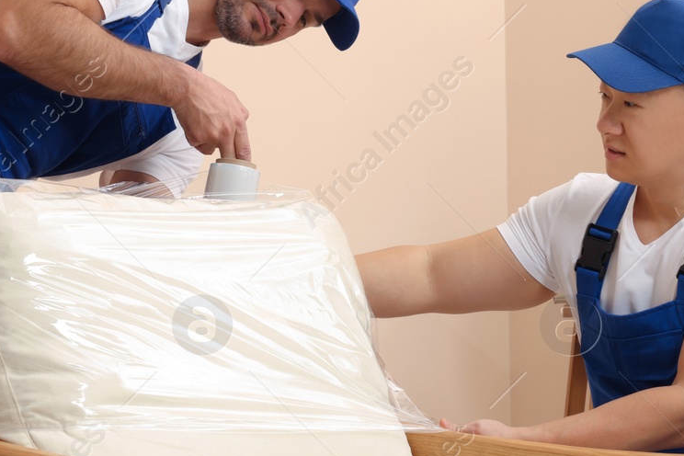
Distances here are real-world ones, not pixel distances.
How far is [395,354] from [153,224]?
4.57 feet

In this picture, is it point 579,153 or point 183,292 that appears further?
point 579,153

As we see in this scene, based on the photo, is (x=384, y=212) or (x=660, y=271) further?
(x=384, y=212)

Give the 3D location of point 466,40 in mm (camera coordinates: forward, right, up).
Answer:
(3026, 299, 449)

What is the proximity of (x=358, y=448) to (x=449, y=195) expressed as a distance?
1.54 m

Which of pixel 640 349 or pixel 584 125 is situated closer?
pixel 640 349

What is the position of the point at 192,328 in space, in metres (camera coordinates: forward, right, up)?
(1.46, -0.17, -0.11)

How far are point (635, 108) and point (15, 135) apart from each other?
847 millimetres

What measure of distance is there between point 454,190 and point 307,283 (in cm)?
143

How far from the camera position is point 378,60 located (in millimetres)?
2797

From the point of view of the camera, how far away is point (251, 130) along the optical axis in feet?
8.33

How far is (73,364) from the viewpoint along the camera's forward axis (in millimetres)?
1318

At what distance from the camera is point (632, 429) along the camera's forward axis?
5.41 ft

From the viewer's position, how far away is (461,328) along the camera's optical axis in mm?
2975

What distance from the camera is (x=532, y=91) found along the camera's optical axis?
3.08 meters

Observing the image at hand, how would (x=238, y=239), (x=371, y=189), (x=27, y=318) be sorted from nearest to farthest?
(x=27, y=318) → (x=238, y=239) → (x=371, y=189)

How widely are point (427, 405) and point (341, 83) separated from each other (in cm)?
75

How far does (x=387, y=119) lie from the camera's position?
2.82 metres

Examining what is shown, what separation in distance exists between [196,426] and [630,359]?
69 centimetres

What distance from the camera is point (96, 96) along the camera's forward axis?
157 cm

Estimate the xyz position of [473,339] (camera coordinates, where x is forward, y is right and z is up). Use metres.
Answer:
(3.01, 0.31, -0.26)

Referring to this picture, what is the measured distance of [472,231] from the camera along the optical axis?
2971mm

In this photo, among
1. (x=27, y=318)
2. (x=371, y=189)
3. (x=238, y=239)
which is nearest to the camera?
(x=27, y=318)
